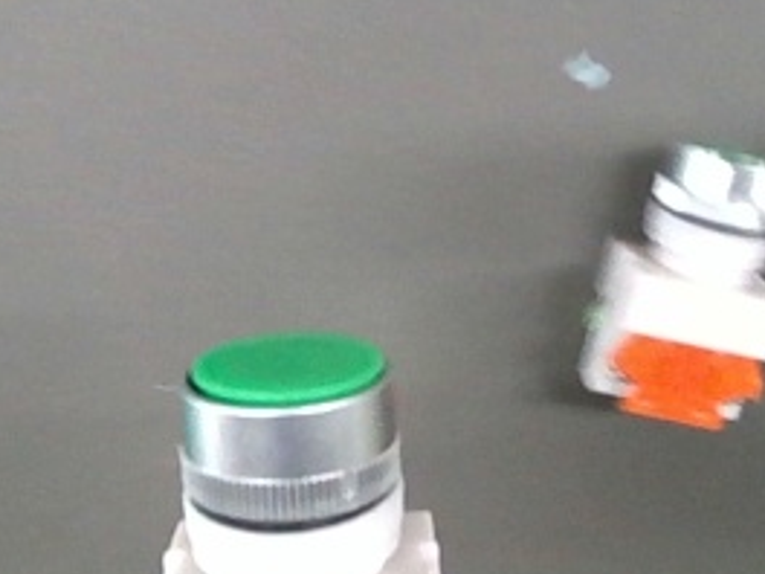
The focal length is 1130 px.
For an observer opposite the camera and looking at it, does the orange block at pixel (676, 381) appear to the right of the green-capped button at pixel (297, 366)? no
Of the green-capped button at pixel (297, 366) and the orange block at pixel (676, 381), is the orange block at pixel (676, 381) the one that isn't nearer the camera? yes
Working leftmost-first in the camera view, which should be grasped before the other, the green-capped button at pixel (297, 366) or the orange block at pixel (676, 381)? the green-capped button
